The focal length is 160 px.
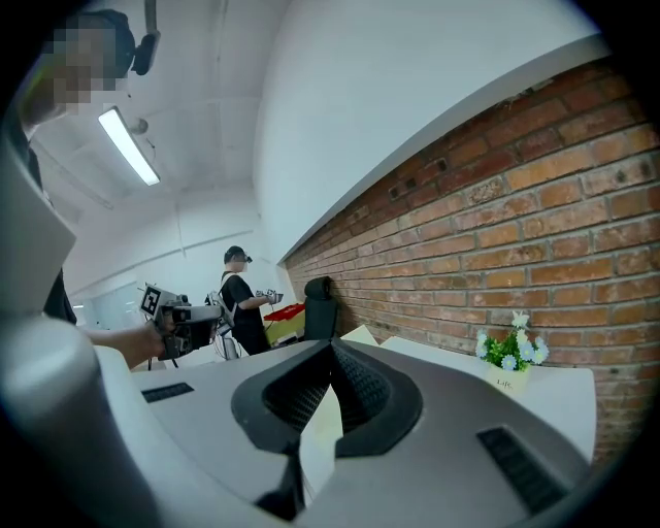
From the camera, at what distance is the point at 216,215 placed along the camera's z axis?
2.330 metres

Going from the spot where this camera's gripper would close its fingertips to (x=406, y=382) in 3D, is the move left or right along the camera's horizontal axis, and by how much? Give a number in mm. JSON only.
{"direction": "right", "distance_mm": 39}

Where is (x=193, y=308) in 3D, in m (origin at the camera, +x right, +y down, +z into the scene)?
(-0.274, 0.094, 0.246)

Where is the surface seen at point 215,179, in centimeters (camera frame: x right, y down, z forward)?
(-207.1, -146.4, 224.0)

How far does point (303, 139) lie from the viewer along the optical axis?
0.705 meters

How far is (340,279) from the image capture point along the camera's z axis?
42.17 inches

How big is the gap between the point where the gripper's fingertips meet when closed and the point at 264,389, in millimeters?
62

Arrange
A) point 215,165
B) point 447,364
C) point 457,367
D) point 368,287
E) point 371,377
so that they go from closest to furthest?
point 371,377
point 457,367
point 447,364
point 368,287
point 215,165

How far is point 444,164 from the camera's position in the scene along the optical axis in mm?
352

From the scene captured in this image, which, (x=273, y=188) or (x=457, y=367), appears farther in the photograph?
(x=273, y=188)

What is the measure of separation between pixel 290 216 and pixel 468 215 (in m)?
1.124

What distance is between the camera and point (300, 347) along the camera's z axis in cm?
9.6

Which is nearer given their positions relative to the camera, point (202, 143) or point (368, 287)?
point (368, 287)

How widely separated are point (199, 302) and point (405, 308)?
9.337 feet

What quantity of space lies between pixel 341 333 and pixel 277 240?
4.151 ft

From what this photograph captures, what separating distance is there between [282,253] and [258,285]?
1020 millimetres

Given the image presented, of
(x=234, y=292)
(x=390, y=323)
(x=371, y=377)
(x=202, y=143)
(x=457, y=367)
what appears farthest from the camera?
(x=202, y=143)

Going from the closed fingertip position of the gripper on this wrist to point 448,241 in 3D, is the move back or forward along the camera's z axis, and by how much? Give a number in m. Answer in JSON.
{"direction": "forward", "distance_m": 0.312}

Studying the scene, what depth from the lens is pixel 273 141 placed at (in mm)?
1120

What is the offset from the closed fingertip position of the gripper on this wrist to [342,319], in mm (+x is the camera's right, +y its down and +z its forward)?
(102, 405, 1096)

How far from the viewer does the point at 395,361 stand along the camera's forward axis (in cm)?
7.2

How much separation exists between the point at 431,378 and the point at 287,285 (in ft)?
8.718

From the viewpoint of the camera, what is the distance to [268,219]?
2002 mm

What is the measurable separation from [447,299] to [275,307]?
2.454 meters

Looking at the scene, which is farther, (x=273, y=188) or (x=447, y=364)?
(x=273, y=188)

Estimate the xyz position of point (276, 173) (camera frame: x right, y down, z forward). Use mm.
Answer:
(-477, -778, 1239)

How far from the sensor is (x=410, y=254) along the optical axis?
55.0 centimetres
